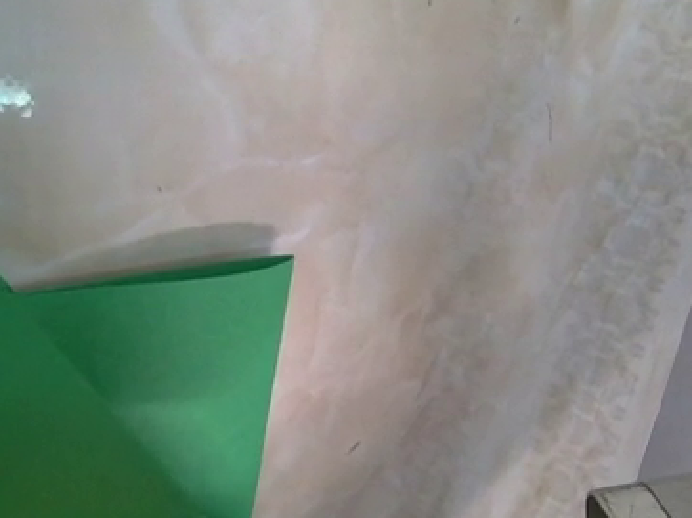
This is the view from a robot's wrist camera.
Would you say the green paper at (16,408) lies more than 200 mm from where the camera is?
No.
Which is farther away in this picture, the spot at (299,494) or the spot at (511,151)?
Probably the spot at (511,151).
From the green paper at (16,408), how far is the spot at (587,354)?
Just about 288 mm.
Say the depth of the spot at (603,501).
133 mm.
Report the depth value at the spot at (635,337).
413 mm, roughly.
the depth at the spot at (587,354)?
About 330 mm.
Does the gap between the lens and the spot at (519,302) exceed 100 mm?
Yes.
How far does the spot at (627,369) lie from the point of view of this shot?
Its depth is about 418 mm.
